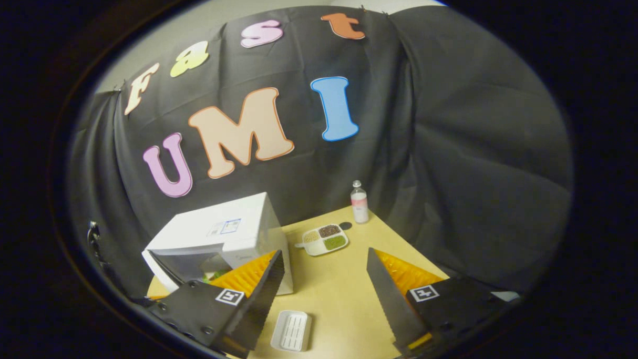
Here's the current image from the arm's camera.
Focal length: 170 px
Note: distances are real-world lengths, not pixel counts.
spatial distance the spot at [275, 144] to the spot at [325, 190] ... 30.4 centimetres
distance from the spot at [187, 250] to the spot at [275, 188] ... 44.9 centimetres
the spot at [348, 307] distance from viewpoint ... 29.8 centimetres
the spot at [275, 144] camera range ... 61.3 centimetres
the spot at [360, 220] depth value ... 63.3 centimetres
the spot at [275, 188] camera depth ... 67.1 centimetres
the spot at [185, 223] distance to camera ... 40.9 centimetres
